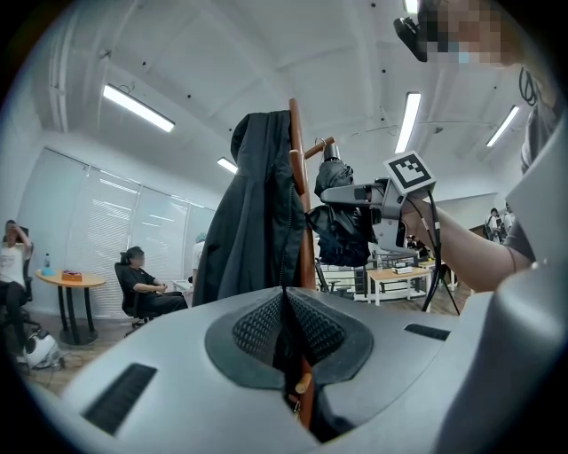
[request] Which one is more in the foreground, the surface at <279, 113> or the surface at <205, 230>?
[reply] surface at <279, 113>
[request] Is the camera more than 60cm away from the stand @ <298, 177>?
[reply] no
